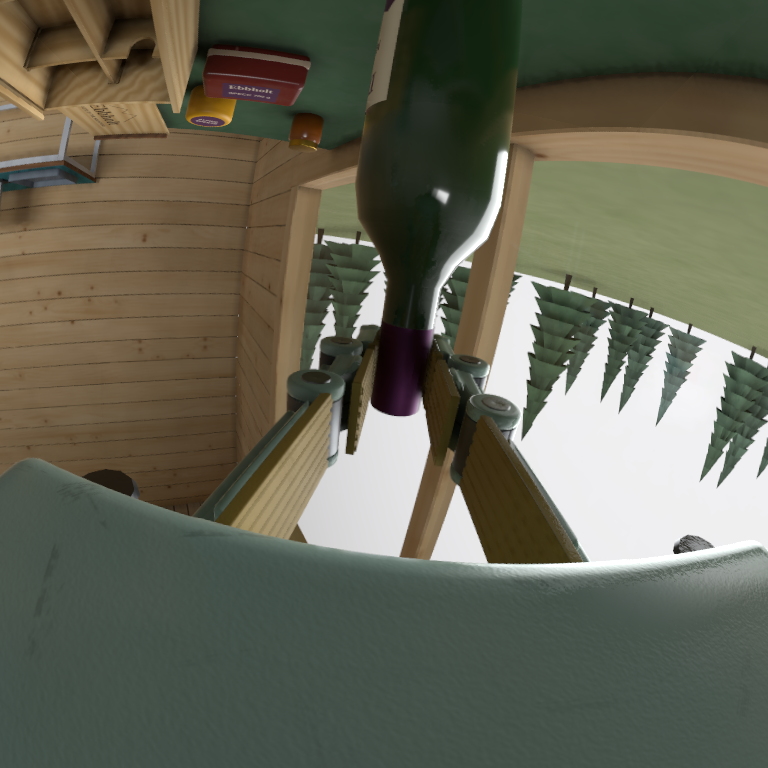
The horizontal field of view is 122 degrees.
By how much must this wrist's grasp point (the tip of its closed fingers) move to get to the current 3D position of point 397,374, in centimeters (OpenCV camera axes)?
(-0.2, 0.4, -0.9)

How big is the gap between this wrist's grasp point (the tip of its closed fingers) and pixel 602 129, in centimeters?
36.7

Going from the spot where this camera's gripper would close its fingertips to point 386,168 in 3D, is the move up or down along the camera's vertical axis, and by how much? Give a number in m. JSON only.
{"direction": "up", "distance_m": 0.084}

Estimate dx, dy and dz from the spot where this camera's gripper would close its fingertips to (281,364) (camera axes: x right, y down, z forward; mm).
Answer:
(-405, -66, 1150)

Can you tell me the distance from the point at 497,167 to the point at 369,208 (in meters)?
0.063

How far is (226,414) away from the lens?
243.8 cm

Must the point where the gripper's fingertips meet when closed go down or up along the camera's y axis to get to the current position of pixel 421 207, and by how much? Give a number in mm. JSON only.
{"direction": "up", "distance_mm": 66}

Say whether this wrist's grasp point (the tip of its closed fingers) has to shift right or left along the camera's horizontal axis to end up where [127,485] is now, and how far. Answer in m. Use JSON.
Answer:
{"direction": "left", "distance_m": 0.044}

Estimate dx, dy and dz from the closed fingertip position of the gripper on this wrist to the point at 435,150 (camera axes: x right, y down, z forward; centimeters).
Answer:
(1.2, -8.8, -7.3)

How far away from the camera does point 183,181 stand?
5.527 ft

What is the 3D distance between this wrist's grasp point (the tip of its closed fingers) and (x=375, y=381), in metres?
0.016

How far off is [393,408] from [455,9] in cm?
21.1

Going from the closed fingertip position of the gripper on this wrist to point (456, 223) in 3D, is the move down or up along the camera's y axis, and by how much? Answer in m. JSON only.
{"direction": "up", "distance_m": 0.061}

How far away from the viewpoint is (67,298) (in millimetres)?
1551

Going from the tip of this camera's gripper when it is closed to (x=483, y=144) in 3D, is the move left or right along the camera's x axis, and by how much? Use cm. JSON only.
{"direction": "right", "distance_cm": 3.4}

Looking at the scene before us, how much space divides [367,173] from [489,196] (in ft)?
0.184

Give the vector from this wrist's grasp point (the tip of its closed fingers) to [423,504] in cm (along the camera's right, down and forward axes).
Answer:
(6.4, 23.3, 44.1)

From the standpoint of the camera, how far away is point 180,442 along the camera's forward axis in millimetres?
2315

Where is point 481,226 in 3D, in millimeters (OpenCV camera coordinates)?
(45, -72, 151)

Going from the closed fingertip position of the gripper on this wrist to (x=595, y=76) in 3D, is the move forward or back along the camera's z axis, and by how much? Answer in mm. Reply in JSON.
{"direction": "forward", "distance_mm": 58}
